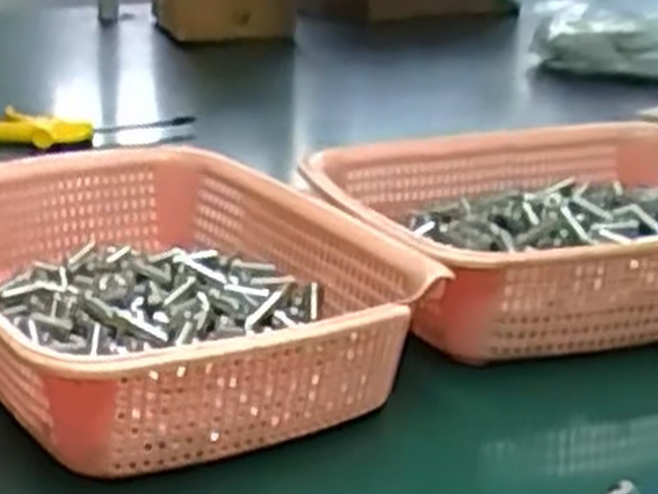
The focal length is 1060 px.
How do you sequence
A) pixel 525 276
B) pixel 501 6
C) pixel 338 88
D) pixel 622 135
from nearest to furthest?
pixel 525 276, pixel 622 135, pixel 338 88, pixel 501 6

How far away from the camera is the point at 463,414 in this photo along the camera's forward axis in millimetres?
562

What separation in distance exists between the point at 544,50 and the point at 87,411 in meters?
1.020

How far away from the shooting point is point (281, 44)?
149.5cm

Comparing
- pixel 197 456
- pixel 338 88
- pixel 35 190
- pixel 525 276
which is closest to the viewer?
pixel 197 456

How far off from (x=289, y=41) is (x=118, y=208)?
2.829 feet

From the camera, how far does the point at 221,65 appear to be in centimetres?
146.7

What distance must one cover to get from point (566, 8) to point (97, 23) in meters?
0.775

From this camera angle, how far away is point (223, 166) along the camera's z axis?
67.1 centimetres

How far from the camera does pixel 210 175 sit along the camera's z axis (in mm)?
680

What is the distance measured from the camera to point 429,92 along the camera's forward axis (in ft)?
4.502

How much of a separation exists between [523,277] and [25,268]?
0.977 feet

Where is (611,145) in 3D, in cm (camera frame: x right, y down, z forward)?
(19.1, -6.9, 77.4)

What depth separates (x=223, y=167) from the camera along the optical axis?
26.42 inches

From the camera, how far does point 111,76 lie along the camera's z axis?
154.8 cm

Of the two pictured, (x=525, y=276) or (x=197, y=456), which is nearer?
(x=197, y=456)

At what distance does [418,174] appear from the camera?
75.0 cm

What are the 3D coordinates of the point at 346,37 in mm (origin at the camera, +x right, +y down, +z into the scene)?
(23, -322, 1673)

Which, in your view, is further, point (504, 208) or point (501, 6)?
point (501, 6)

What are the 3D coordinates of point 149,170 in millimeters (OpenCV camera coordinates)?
(-116, -50, 681)

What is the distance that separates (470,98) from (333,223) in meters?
0.812

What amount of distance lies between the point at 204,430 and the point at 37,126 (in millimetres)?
614

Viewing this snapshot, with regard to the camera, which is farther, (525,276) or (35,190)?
(35,190)
